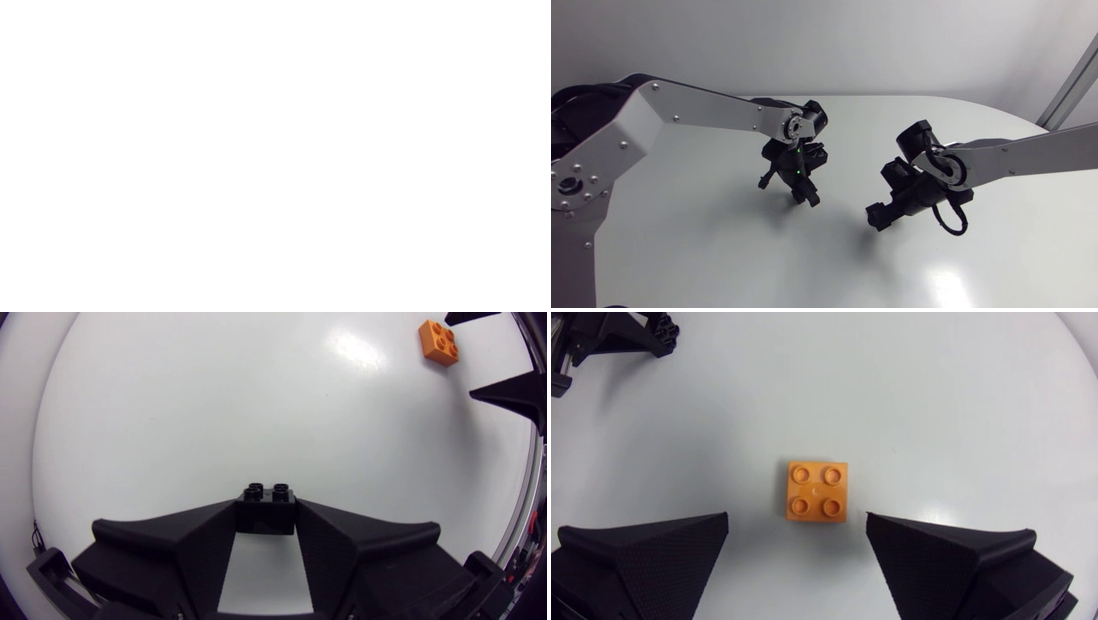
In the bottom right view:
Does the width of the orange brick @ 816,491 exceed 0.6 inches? yes
